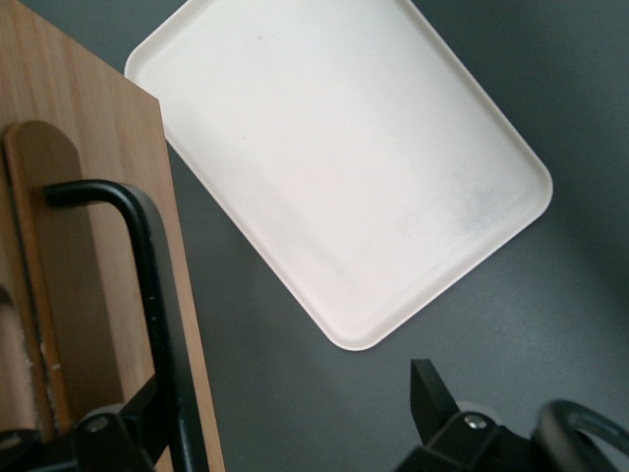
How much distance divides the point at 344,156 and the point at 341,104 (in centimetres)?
5.1

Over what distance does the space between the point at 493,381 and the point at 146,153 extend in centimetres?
37.8

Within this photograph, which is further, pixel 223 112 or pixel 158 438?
pixel 223 112

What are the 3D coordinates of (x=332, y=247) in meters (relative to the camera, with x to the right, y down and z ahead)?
(0.013, 0.011, 0.384)

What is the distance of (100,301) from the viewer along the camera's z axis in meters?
0.14

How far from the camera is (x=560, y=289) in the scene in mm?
374

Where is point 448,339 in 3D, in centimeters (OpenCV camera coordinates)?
(13.1, 10.5, 38.4)

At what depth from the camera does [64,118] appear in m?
0.15

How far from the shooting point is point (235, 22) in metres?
0.38

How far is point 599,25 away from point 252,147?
13.83 inches

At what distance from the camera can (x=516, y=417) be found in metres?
0.39

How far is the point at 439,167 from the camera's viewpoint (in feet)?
1.23

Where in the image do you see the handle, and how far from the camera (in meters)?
(147, 255), 0.121 meters

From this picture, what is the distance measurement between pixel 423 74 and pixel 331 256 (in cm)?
20.0

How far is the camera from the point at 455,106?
369 mm

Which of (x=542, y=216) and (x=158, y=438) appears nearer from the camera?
(x=158, y=438)

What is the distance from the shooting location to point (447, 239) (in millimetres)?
377

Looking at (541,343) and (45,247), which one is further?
(541,343)
